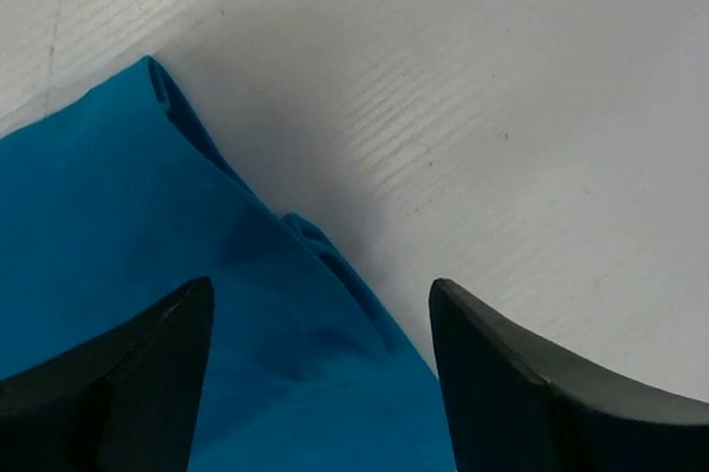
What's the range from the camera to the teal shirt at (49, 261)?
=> Around 16.0 cm.
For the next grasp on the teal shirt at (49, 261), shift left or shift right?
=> Confirmed: left.
